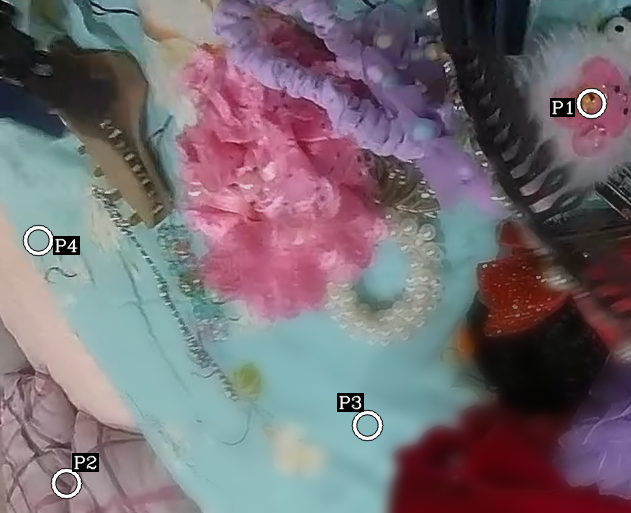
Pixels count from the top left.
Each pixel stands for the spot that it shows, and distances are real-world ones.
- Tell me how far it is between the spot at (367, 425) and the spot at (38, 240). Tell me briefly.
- About 34.3 centimetres.
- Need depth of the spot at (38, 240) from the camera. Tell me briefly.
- Around 46.5 centimetres.
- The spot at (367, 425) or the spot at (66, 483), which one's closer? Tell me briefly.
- The spot at (367, 425), it seems.
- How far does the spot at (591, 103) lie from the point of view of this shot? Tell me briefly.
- Approximately 11.8 centimetres.
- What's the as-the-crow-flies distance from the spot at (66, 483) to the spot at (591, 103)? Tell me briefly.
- Best guess: 111.4 centimetres.
